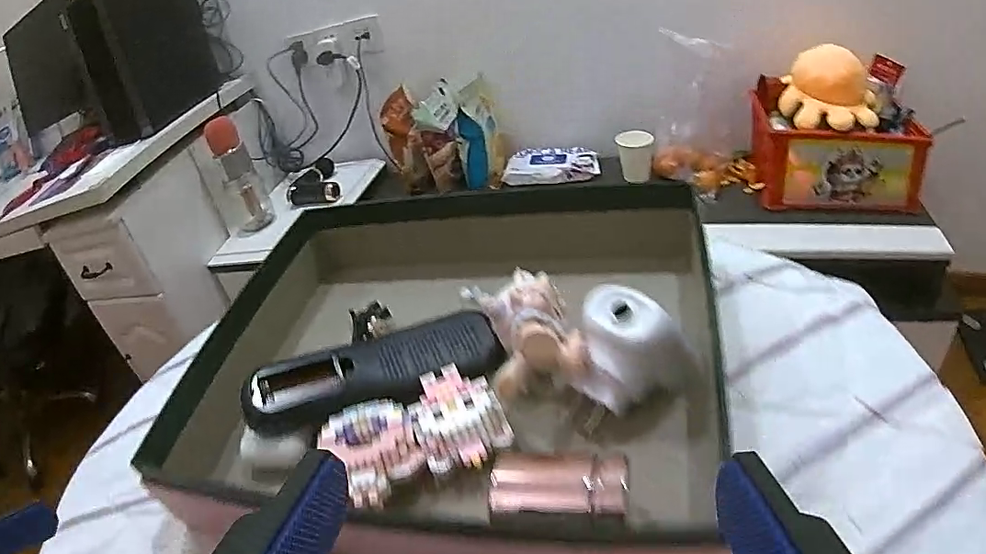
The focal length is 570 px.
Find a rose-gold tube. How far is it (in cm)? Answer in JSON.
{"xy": [559, 484], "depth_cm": 20.5}
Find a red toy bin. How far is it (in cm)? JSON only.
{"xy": [839, 148], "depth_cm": 84.9}
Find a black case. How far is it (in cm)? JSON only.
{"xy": [375, 367], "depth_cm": 29.5}
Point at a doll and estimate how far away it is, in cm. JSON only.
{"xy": [537, 322], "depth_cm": 25.9}
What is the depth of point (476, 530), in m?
0.191
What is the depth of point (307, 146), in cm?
128.6
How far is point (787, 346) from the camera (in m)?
0.295
